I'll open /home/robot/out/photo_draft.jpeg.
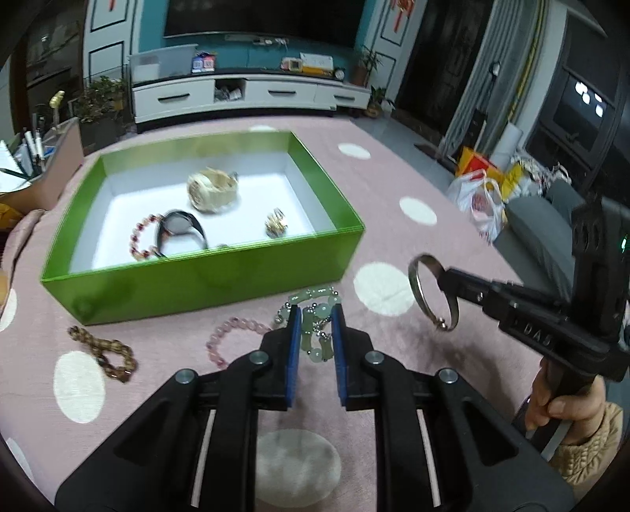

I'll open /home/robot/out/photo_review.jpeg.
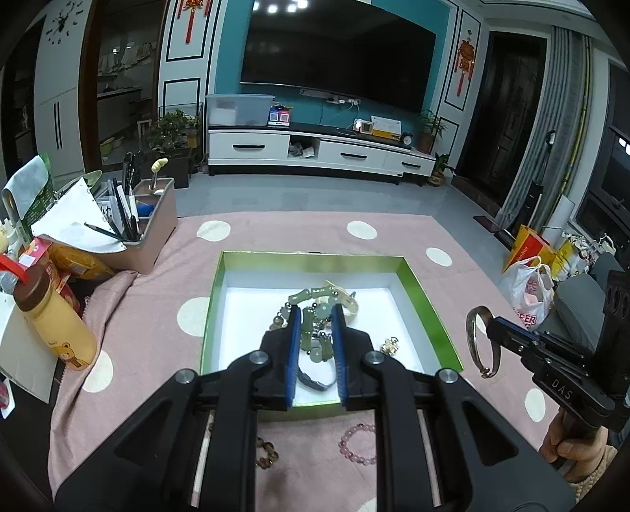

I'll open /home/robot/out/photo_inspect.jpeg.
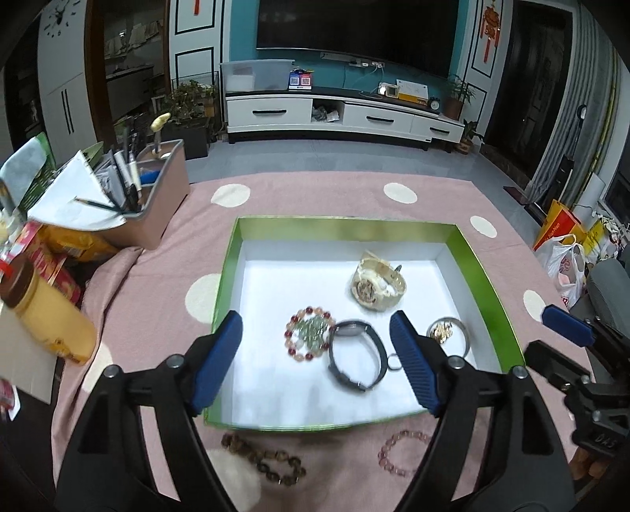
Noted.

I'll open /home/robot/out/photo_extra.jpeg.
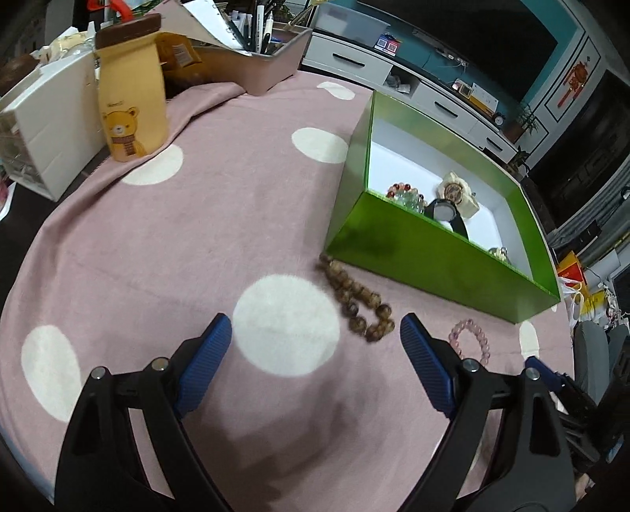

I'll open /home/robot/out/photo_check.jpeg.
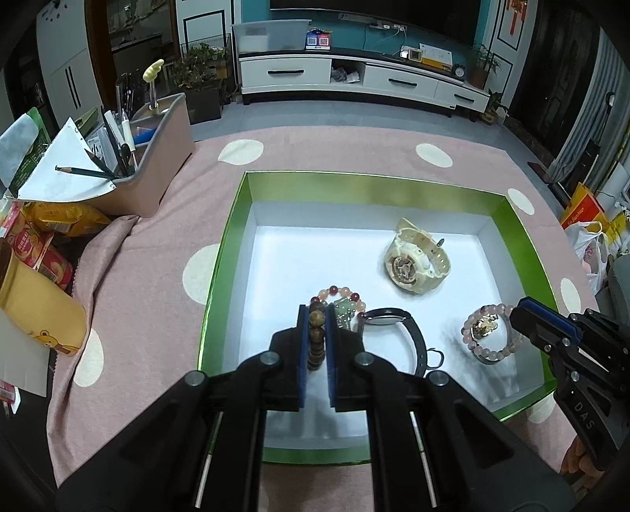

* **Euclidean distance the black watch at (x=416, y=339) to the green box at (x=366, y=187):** 13.6 cm
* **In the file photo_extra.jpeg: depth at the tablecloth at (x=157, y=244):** 14.9 cm
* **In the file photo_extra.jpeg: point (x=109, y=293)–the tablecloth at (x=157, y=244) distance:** 5.2 cm
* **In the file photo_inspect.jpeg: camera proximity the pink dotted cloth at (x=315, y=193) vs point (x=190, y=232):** Point (x=190, y=232)
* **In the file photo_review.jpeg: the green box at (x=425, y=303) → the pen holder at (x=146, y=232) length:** 43.1 cm
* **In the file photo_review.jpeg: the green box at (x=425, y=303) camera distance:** 30.0 cm
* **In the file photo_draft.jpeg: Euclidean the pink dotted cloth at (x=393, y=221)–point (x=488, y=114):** 209.3 cm
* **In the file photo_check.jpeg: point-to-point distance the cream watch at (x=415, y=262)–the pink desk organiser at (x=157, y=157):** 31.6 cm
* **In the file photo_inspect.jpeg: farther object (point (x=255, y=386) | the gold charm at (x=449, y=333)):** The gold charm at (x=449, y=333)
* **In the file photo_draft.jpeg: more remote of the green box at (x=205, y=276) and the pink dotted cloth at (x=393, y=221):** The pink dotted cloth
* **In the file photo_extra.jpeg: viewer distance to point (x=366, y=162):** 14.3 cm
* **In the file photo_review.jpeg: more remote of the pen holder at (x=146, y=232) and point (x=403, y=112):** Point (x=403, y=112)
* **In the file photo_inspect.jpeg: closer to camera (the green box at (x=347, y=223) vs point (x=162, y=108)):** The green box at (x=347, y=223)
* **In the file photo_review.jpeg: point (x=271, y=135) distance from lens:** 159.3 cm
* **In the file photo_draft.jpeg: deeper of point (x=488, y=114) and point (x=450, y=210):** Point (x=488, y=114)
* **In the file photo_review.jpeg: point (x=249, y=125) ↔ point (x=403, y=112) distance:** 146.8 cm
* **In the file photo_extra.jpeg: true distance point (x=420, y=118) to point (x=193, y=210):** 27.8 cm
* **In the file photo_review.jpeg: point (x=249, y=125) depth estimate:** 154.1 cm
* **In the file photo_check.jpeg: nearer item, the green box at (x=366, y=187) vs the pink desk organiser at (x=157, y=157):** The green box
